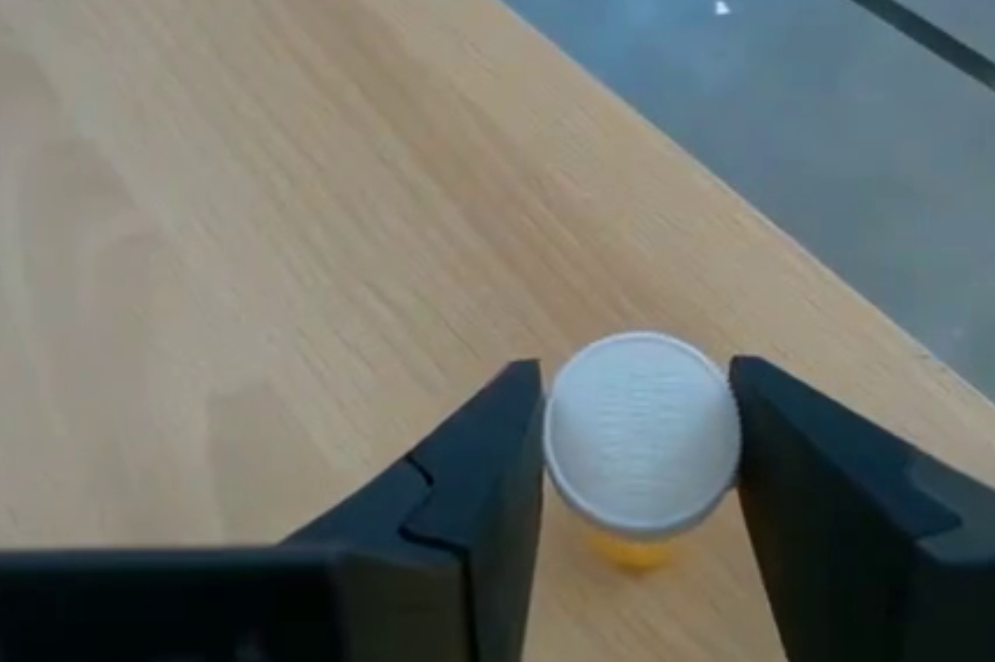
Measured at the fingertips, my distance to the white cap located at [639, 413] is 0.6 inches.
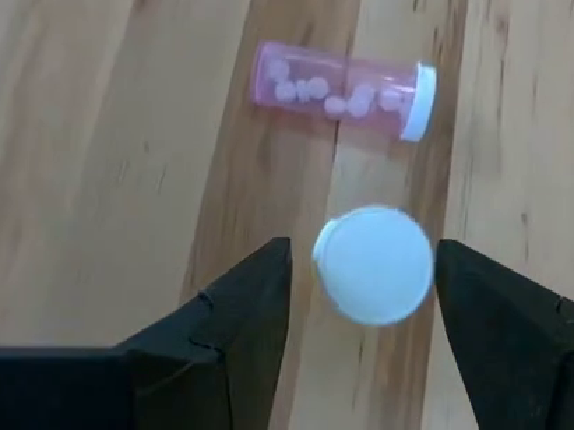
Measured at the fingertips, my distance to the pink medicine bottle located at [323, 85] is 3.2 inches.
